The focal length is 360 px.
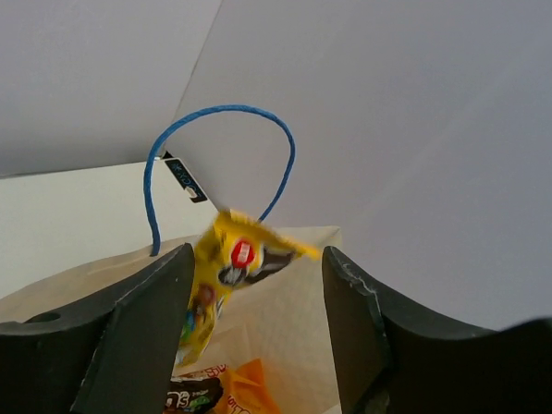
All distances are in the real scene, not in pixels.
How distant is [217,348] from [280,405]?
0.104 meters

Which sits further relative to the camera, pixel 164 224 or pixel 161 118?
pixel 161 118

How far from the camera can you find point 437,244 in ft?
1.439

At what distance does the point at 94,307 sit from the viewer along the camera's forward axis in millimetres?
82

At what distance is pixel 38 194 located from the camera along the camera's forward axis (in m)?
0.511

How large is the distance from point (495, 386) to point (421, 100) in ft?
1.400

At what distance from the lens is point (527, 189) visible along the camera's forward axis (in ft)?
1.212

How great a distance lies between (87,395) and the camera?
6.6 centimetres

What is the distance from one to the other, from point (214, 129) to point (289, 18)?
22.6 cm

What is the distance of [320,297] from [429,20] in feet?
1.052

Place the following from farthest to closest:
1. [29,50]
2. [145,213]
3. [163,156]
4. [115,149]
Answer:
1. [163,156]
2. [115,149]
3. [145,213]
4. [29,50]

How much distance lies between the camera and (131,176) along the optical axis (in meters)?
0.627

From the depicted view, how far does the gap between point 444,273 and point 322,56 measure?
31.9cm

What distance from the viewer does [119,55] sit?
52.0 centimetres

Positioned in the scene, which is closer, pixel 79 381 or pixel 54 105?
pixel 79 381

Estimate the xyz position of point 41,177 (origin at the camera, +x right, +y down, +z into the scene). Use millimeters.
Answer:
(-350, -43, 532)

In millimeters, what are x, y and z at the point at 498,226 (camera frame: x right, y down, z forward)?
(242, 22, 392)

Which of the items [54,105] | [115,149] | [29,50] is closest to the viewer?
[29,50]

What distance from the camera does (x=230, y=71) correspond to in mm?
586

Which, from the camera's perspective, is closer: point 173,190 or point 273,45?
point 273,45

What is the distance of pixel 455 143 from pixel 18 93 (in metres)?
0.545

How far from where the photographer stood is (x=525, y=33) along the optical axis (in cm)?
35.1

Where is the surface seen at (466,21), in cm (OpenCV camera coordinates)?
(19.8, -19.3, 37.8)
